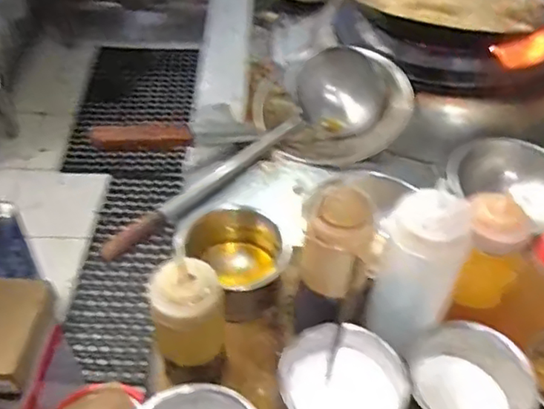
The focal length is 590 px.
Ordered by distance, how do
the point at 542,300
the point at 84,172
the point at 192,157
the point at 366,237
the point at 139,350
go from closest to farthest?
the point at 366,237, the point at 542,300, the point at 192,157, the point at 139,350, the point at 84,172

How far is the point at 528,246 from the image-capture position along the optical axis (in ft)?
1.889

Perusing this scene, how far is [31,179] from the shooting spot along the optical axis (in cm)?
187.5

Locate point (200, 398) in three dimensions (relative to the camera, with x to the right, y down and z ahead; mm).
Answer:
(-68, 182, 557)

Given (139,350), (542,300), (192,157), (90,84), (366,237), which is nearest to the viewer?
(366,237)

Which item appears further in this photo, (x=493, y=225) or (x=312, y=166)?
(x=312, y=166)

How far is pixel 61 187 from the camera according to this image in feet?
6.223

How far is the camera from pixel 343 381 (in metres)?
0.594

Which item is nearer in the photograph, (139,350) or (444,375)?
(444,375)

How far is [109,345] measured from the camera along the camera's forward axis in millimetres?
1546

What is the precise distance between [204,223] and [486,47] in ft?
1.902

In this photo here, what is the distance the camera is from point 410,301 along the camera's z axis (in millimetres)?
586

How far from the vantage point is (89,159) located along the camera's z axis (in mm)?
2024

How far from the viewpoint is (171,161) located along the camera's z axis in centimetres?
201.5

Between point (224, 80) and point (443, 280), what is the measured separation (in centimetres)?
103.2

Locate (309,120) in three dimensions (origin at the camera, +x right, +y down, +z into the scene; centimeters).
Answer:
(6.2, -13.7, 97.7)

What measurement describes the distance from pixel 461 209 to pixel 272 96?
0.564 m

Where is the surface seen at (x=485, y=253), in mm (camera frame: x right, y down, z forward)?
(208, 48, 578)

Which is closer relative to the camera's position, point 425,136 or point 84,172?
point 425,136

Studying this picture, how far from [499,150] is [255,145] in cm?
34.8

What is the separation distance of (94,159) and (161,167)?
0.776ft

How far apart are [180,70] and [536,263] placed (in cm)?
210.6

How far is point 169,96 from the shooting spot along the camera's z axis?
2597 mm
